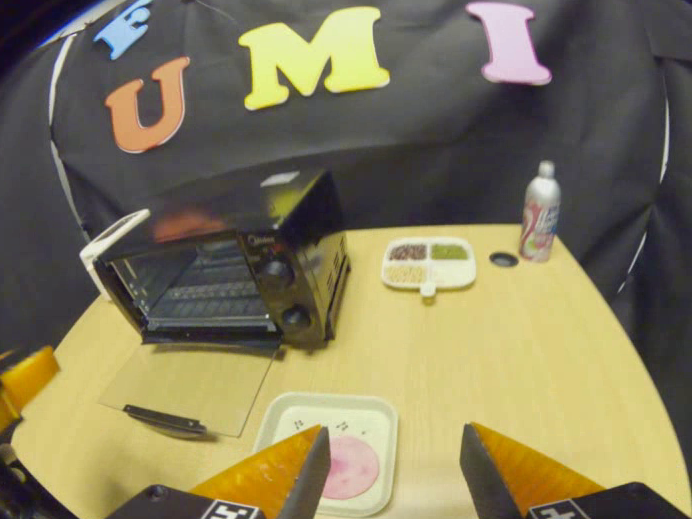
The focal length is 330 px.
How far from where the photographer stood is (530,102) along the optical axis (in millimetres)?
575

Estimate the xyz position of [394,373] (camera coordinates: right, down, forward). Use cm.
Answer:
(5.6, 15.4, 35.8)

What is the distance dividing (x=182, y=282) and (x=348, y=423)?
1.405 feet

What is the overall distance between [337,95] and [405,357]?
644 mm

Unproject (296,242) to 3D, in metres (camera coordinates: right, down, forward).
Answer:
(-0.055, -0.022, 0.352)

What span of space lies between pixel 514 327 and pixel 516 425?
0.552ft

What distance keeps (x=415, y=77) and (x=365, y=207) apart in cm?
38.9

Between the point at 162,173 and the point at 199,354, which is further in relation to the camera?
the point at 162,173

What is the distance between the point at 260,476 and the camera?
0.086 m

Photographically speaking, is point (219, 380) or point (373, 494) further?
point (219, 380)

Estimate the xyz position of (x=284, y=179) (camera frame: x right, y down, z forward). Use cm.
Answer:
(-9.7, -14.2, 48.0)

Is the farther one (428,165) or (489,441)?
(428,165)

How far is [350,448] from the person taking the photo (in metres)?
0.273

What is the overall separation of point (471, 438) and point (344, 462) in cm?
20.9

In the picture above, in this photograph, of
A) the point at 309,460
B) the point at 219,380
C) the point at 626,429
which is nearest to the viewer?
the point at 309,460

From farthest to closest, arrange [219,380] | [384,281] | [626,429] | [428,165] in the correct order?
[428,165] → [384,281] → [219,380] → [626,429]

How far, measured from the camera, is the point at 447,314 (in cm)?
43.6

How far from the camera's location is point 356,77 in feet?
2.052

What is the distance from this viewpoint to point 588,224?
2.269ft

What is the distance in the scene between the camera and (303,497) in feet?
0.261

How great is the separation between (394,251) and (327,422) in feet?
1.244

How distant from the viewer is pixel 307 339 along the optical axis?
1.354 feet

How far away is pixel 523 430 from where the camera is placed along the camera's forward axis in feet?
0.806
